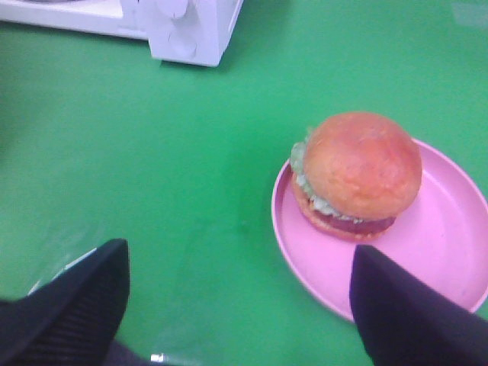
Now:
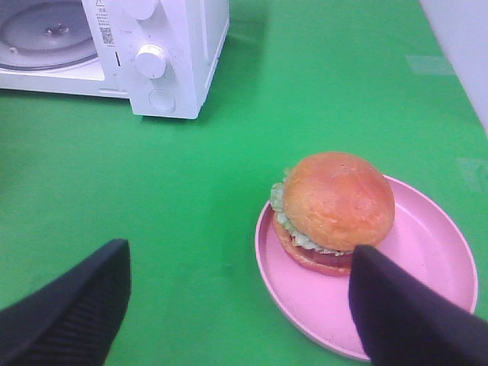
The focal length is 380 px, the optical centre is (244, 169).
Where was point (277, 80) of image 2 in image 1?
[307, 25]
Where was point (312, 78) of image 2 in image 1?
[345, 24]
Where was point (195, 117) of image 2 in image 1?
[216, 64]
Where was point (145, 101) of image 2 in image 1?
[164, 44]
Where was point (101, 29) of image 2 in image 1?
out of view
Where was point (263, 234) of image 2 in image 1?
[280, 194]
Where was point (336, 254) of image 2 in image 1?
[355, 221]
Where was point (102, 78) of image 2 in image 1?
[121, 14]
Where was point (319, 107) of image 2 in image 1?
[350, 58]
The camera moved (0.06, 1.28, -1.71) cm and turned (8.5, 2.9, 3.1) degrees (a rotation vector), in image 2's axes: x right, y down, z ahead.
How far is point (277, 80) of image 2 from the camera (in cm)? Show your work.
Match in image 1: (307, 25)
Lens distortion: small
Without the rotation = (307, 25) rotated by (-8.5, -2.9, -3.1) degrees = (279, 85)
Parallax in y = 85 − 80 = 5 px, too small to triangulate
Estimated depth ≈ 59.9 cm
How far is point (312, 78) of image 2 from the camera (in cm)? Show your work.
Match in image 1: (345, 24)
Lens distortion: small
Without the rotation = (345, 24) rotated by (-8.5, -2.9, -3.1) degrees = (315, 82)
Parallax in y = 82 − 78 = 4 px, too small to triangulate
Estimated depth ≈ 60.3 cm
